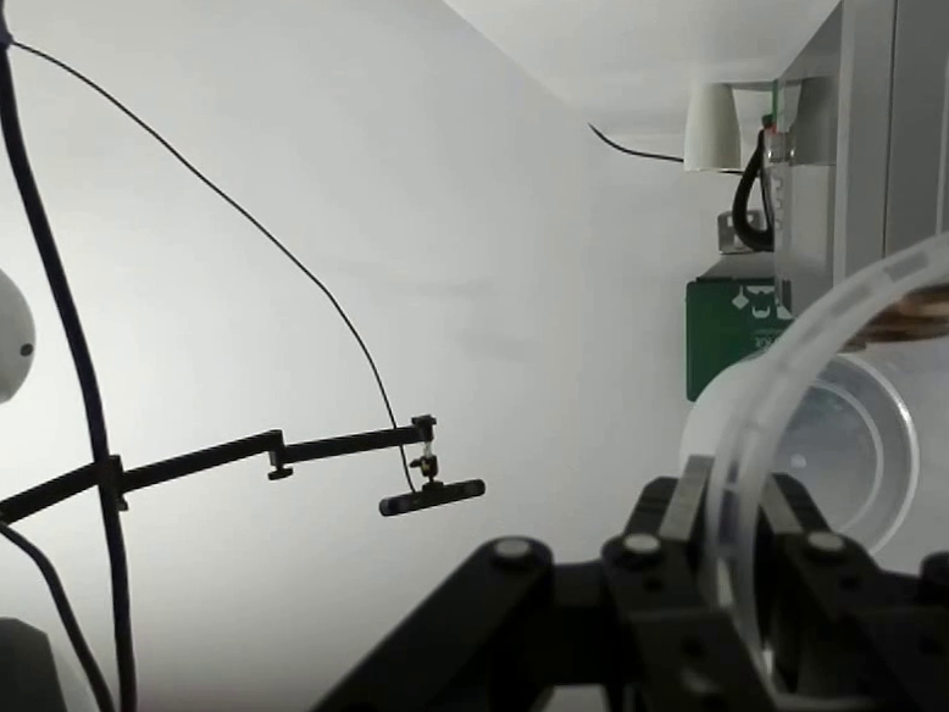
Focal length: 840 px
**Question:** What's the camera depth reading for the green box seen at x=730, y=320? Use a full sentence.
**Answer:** The depth at the green box seen at x=730, y=320 is 184.2 cm.

